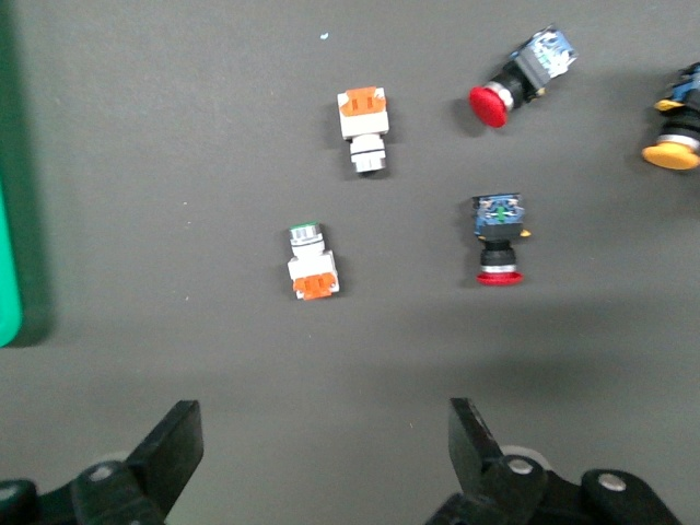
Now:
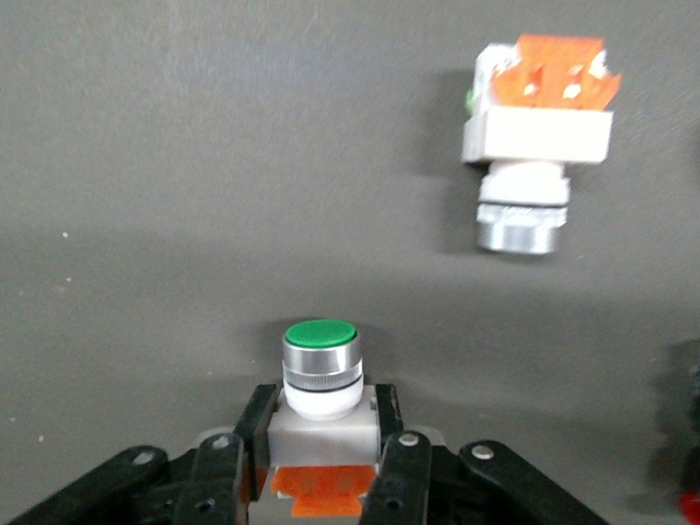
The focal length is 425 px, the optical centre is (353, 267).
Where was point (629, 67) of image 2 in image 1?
[405, 86]
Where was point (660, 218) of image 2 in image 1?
[436, 147]
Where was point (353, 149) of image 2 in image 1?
[298, 143]
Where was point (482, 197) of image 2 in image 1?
[351, 152]
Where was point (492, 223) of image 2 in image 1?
[356, 161]
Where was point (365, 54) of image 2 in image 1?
[295, 103]
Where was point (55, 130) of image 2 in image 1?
[174, 159]
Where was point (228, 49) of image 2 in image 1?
[238, 112]
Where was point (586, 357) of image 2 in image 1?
[421, 216]
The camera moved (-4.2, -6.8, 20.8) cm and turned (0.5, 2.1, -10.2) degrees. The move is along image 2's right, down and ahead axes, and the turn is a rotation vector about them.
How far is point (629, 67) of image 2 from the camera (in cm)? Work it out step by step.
In image 1: (405, 86)
Lens distortion: small
Corrected for the turn = (405, 86) rotated by (-0.5, -2.1, 10.2) degrees = (420, 102)
Disparity in x = 420 - 629 = -209 px
Pixels from centre = 420 - 353 = 67 px
Depth = (focal length × move right - pixels from centre × move ahead) / disparity = (425 × (-4.2) - 67 × 20.8) / (-209) = (-1785 - 1393.6) / (-209) = -3178.6 / (-209) = 15.2 cm
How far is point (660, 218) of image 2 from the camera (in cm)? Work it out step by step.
In image 1: (436, 147)
Lens distortion: small
Corrected for the turn = (436, 147) rotated by (-0.5, -2.1, 10.2) degrees = (439, 167)
Disparity in x = 439 - 660 = -221 px
Pixels from centre = 439 - 353 = 86 px
Depth = (focal length × move right - pixels from centre × move ahead) / disparity = (425 × (-4.2) - 86 × 20.8) / (-221) = (-1785 - 1788.8) / (-221) = -3573.8 / (-221) = 16.2 cm
